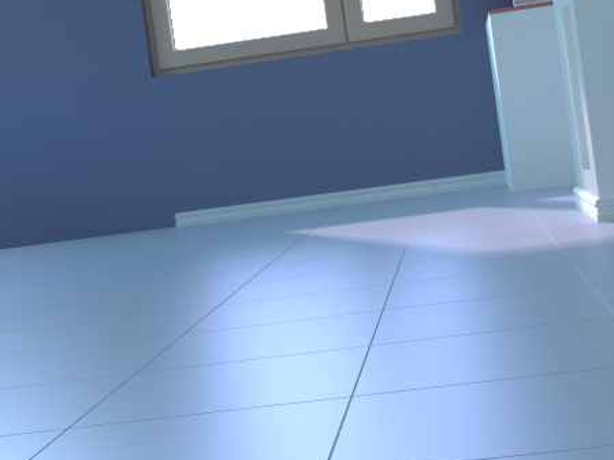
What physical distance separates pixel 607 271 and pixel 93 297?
1.42 m

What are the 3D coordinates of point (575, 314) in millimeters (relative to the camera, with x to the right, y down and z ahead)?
(437, 137, 1981)

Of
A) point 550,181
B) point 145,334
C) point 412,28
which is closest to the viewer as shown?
point 145,334

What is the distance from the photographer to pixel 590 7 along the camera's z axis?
3.30 meters

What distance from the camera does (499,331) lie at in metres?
1.92

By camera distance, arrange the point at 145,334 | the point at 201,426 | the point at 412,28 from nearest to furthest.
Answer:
the point at 201,426 → the point at 145,334 → the point at 412,28

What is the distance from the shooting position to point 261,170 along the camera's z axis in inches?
224

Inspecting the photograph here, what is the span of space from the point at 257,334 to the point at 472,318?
0.40 metres

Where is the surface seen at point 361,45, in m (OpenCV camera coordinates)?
(0.26, -0.86, 5.63)

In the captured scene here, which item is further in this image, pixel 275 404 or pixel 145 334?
pixel 145 334

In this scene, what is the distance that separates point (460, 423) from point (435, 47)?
4.28 m

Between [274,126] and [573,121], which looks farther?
[274,126]

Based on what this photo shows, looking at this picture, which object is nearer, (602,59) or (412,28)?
(602,59)

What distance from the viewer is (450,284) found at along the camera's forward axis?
2.53m

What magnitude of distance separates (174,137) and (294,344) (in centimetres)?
375

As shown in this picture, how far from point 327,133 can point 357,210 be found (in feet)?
1.96

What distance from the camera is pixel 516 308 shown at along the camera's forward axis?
2113mm

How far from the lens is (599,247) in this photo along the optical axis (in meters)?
2.79

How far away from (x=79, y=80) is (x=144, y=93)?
1.04ft

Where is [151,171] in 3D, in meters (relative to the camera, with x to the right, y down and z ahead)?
(-0.74, -0.28, 5.74)

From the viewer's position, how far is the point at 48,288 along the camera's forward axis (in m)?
3.64

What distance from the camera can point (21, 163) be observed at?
5.81 meters

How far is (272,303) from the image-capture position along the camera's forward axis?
2.62 meters
